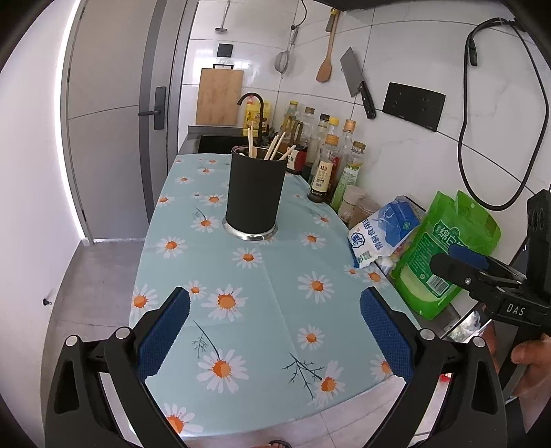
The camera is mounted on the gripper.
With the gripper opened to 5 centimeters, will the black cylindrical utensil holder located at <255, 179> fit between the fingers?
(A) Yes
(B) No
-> (B)
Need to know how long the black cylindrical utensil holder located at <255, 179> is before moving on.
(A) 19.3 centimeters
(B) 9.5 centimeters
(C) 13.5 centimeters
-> (A)
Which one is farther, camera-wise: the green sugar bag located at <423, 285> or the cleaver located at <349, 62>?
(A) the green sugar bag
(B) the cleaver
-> (B)
